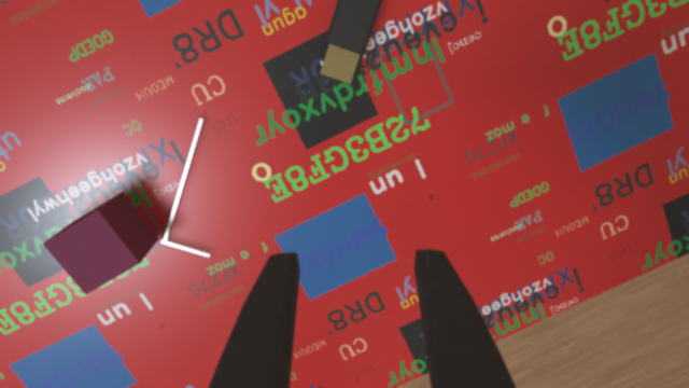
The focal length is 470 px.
* **gripper lateral delta to the hex key:** 107 millimetres left.
* **the cube side-to-side offset from the jaws:** 140 millimetres left.
* **lateral correction for pixel x=270, y=83:** Left.
* **pixel x=192, y=226 horizontal offset from tool tip:** 103 millimetres left.
